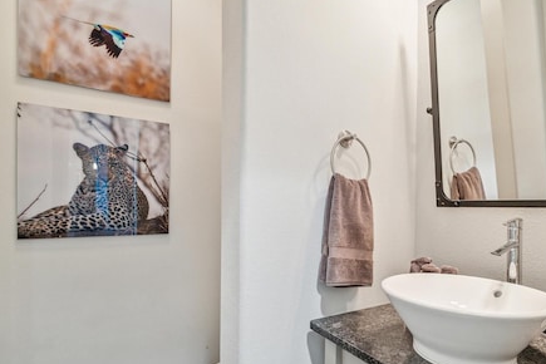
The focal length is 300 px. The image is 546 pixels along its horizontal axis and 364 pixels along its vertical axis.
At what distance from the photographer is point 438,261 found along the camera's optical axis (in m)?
1.13

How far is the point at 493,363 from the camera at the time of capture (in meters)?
0.56

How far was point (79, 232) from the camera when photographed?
1.62 meters

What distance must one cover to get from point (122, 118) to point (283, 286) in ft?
4.25

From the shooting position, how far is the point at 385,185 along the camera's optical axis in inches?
47.4

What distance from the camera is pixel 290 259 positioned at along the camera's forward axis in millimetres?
963

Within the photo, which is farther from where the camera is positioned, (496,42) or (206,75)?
(206,75)

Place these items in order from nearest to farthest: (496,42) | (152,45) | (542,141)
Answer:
(542,141) → (496,42) → (152,45)

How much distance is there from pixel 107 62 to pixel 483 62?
5.68 feet

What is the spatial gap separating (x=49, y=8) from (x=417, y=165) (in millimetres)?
1832

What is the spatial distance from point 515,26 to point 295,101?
0.79 meters

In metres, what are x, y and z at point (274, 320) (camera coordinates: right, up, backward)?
(0.01, -0.44, -0.92)

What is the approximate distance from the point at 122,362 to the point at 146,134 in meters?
1.20

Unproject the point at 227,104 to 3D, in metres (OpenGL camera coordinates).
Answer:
(-0.13, 0.24, -1.02)

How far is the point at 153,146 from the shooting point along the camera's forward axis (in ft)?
5.87

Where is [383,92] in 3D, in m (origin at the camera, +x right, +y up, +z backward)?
(0.47, 0.36, -1.23)

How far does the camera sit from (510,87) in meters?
0.96

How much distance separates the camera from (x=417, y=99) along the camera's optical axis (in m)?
1.31

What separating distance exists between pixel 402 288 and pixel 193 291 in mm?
1329

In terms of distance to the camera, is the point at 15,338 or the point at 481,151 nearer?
the point at 481,151

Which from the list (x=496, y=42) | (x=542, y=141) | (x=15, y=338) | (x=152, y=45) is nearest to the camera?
(x=542, y=141)

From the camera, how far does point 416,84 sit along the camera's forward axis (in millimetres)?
1321
